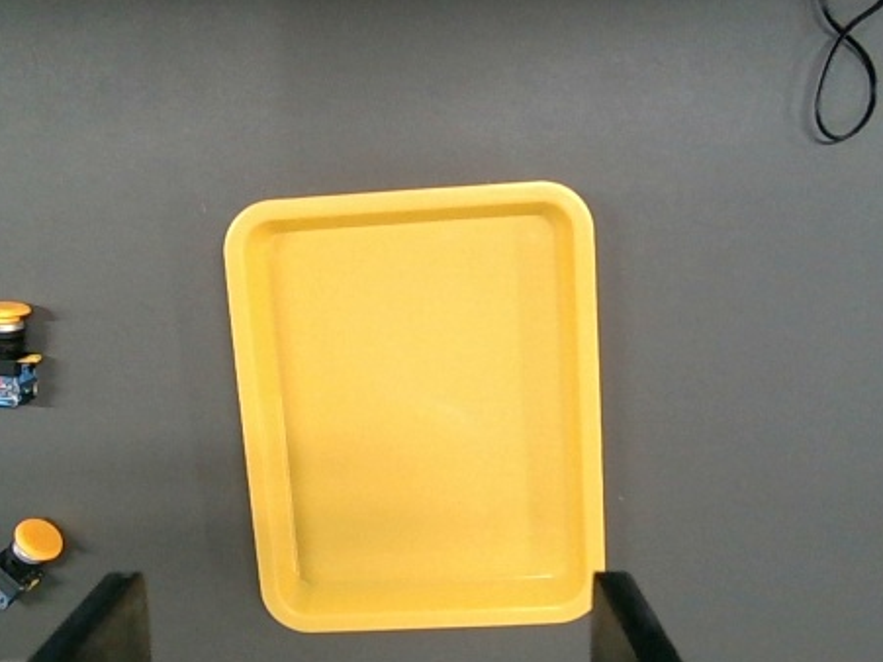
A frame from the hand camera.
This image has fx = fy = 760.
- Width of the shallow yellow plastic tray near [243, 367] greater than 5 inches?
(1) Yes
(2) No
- (1) Yes
